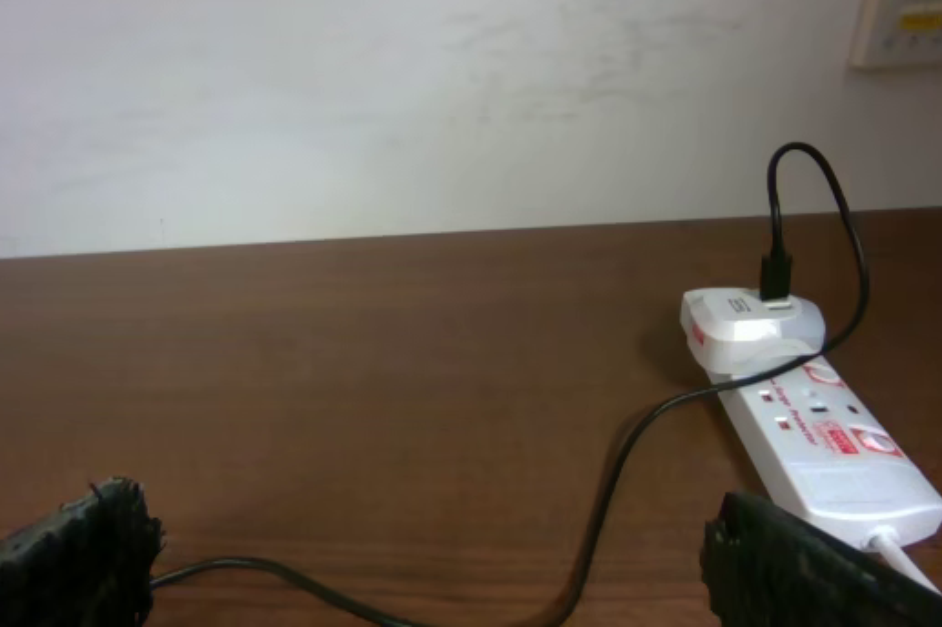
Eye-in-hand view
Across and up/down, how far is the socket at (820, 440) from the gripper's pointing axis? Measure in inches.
Right: 8 in and down: 5 in
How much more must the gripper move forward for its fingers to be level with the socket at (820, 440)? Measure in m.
0.17 m
